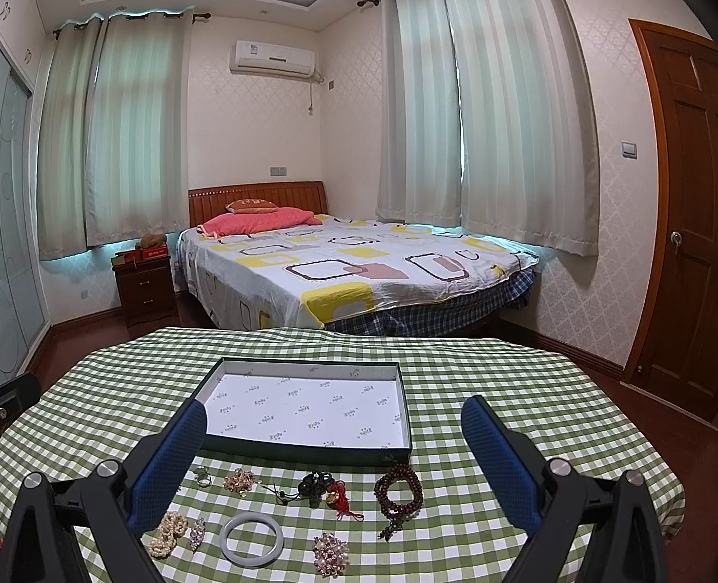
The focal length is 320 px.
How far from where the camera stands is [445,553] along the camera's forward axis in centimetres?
23.0

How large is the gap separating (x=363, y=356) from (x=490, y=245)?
136.9cm

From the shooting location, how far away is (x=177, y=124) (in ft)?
6.578

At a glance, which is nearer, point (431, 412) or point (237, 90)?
point (431, 412)

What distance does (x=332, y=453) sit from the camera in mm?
350

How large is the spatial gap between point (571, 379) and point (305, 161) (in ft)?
10.105

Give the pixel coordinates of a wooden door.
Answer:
(690, 250)

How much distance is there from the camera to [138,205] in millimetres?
2019

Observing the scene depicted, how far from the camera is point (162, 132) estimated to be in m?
1.975

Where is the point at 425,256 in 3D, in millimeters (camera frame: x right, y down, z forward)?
(289, -155, 1353)

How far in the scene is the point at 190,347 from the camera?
0.650 meters

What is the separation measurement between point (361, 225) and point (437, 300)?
144.9 centimetres

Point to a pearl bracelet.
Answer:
(167, 532)

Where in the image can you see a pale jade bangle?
(252, 540)

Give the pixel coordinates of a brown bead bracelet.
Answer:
(398, 491)

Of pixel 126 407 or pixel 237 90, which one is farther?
pixel 237 90

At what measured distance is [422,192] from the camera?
2109 millimetres

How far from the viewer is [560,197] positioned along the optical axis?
4.548 feet

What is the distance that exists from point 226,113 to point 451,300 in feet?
8.514

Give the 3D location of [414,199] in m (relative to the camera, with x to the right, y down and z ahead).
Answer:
(0.399, -0.655, 2.155)

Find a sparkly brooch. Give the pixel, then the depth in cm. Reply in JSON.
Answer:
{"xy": [330, 553], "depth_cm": 22.8}

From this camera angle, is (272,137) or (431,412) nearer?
(431,412)
